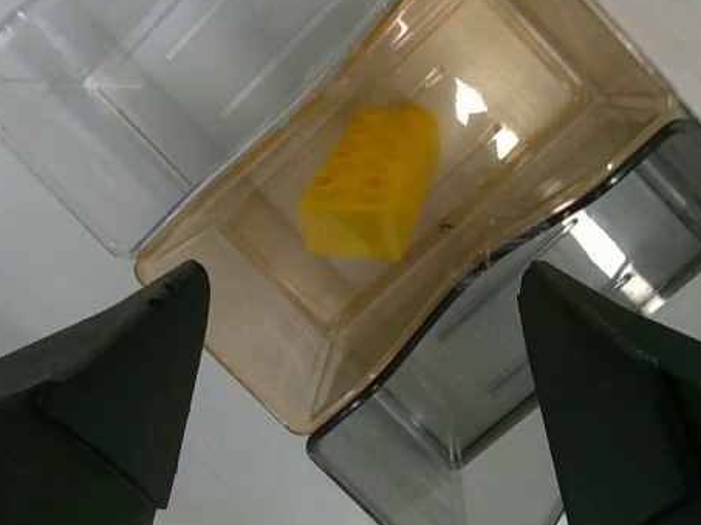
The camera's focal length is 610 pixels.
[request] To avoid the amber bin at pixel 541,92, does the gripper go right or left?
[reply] left
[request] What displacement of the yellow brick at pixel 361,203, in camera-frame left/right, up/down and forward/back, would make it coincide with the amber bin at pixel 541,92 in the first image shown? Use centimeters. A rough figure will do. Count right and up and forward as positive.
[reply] [7, 4, 6]
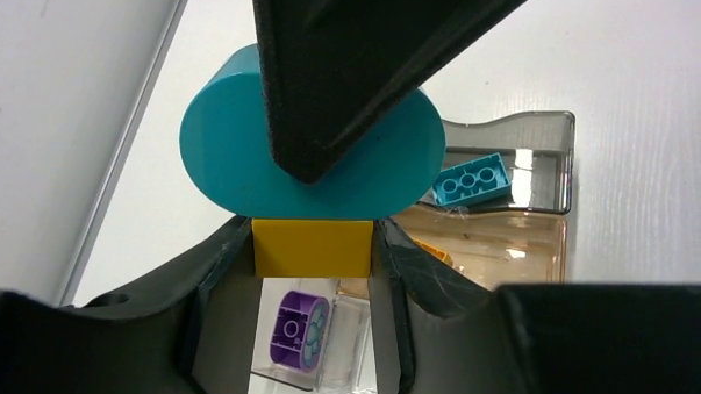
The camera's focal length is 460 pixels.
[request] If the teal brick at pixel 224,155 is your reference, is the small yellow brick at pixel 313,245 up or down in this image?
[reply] down
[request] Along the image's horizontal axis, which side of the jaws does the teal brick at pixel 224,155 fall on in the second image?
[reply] left
